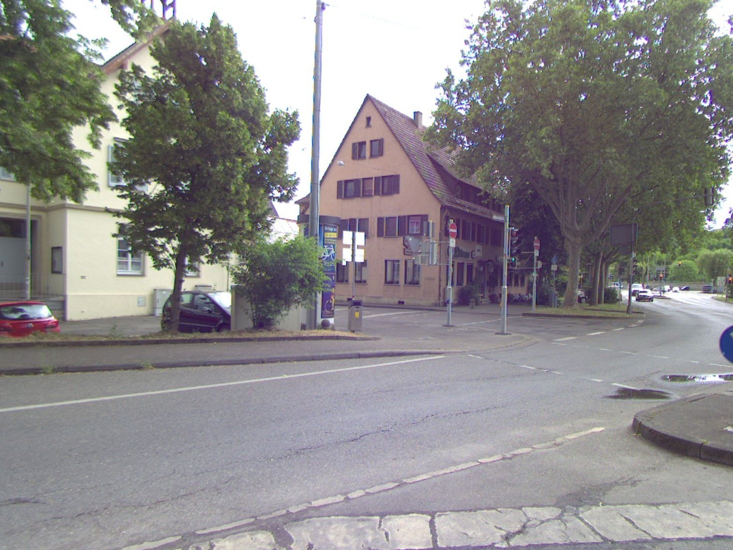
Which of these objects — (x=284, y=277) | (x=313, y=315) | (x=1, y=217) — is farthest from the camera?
(x=1, y=217)

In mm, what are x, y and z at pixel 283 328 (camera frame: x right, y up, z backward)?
(-2022, -1261, -12160)

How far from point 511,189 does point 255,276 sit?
2492cm

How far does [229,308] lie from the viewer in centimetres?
1387

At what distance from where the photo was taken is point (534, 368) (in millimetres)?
9033

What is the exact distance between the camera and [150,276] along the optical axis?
23.4 meters

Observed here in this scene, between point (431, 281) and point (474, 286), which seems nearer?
point (431, 281)

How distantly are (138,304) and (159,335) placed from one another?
554 inches

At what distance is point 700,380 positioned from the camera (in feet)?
26.5

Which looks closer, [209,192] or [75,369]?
[75,369]

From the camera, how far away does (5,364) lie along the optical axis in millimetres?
7521

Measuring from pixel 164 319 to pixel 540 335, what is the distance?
1057cm

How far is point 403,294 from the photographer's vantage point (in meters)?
33.6

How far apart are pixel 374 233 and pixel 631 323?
19.0m

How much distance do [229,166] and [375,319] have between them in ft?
39.8

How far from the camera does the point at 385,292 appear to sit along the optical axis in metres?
34.5

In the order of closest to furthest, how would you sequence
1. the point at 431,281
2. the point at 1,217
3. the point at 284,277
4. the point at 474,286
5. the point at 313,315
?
the point at 284,277 < the point at 313,315 < the point at 1,217 < the point at 431,281 < the point at 474,286

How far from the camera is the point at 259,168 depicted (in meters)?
11.3

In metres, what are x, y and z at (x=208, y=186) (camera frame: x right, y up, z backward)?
(-3.16, 1.70, -10.08)

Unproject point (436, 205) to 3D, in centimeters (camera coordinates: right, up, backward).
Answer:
(465, 435, -3232)

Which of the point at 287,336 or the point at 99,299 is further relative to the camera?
the point at 99,299

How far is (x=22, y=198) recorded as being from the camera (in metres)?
21.9

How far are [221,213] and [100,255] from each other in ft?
48.1
